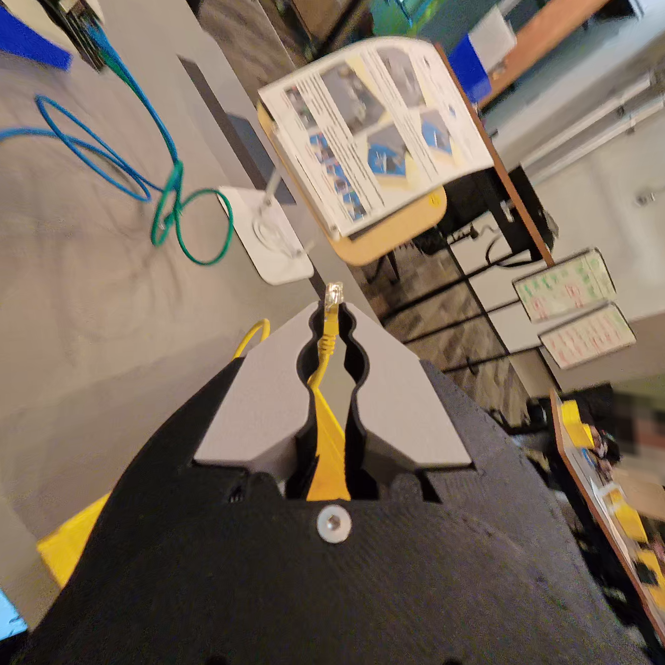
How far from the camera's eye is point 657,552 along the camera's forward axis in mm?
2046

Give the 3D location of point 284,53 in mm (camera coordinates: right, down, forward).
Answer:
(-488, -2824, 2821)

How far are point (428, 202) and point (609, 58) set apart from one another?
387.4cm

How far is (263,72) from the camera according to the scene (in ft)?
7.693

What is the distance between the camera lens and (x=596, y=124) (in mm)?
3102

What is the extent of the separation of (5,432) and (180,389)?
156mm

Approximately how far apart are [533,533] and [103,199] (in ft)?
1.837

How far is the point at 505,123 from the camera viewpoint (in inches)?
124.47

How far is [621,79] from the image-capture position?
2.909 metres

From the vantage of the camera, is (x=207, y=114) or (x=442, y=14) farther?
(x=442, y=14)

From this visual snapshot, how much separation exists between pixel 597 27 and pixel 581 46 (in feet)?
0.626

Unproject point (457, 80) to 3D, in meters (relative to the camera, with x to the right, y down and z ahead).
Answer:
(0.586, -1.187, 1.312)

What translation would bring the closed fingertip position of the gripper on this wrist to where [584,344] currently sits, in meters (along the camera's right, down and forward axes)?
(1.247, 0.076, 1.227)

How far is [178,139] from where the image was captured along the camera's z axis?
544 millimetres

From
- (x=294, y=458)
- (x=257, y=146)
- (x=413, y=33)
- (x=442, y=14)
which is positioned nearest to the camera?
(x=294, y=458)

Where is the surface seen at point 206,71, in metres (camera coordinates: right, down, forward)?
(-0.310, -0.640, 0.685)

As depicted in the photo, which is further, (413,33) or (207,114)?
(413,33)

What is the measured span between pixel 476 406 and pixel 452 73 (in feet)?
5.998

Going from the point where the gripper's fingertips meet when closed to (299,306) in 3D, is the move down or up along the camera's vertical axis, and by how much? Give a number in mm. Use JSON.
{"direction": "up", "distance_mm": 41}

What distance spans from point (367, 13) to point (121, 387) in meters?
4.951

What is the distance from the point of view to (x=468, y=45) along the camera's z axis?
1282 mm

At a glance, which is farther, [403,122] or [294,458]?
[403,122]

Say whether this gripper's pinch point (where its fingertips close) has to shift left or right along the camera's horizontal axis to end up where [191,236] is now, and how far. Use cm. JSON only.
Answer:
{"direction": "left", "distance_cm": 24.4}

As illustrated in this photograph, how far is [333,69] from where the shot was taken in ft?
1.600

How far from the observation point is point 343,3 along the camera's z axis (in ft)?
9.244

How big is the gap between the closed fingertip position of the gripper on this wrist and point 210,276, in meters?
0.396

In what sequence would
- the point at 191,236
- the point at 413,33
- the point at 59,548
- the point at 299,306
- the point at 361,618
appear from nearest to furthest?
the point at 361,618 → the point at 59,548 → the point at 191,236 → the point at 299,306 → the point at 413,33
